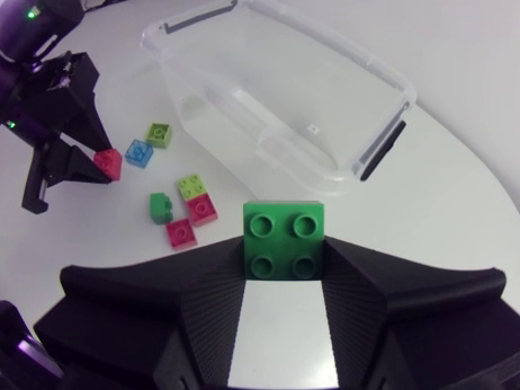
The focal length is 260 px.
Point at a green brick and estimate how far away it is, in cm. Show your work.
Position in the image: (285, 242)
Opposite edges: (243, 240), (323, 240)
Size in pixels = 323 - 243 = 80 px
Physical size ≈ 3.1 cm
Depth = focal length * physical size / size in pixels = 260 * 3.1 / 80 = 10.1 cm
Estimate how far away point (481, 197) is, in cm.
43.4
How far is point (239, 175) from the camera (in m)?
0.34
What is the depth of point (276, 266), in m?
0.10
